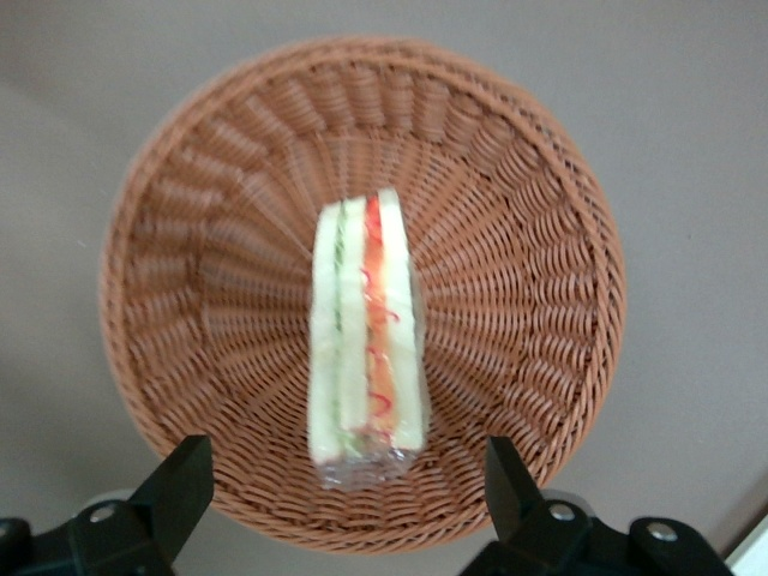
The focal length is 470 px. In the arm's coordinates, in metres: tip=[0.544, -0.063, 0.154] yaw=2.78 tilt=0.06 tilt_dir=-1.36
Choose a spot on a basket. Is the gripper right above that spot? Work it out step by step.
Basket: pixel (313, 125)
Spot straight below the gripper: (358, 418)
Gap right in the image ≈ -0.033 m
Gap up in the image ≈ 0.139 m
Image right, in the arm's axes = (cos(yaw), sin(yaw)) = (cos(2.78), sin(2.78)) = (-0.935, 0.354)
Image up, in the arm's axes = (-sin(yaw), cos(yaw)) = (-0.354, -0.935)
Move = gap right × image right + gap up × image up = -0.033 × (-0.935, 0.354) + 0.139 × (-0.354, -0.935) = (-0.018, -0.142) m
Target = tip + move = (0.544, -0.063) + (-0.018, -0.142) = (0.526, -0.205) m
Length of the move = √((-0.018)² + (-0.142)²) = 0.143 m
Lined up (within 0.02 m)? 0.143 ≥ 0.02, so no
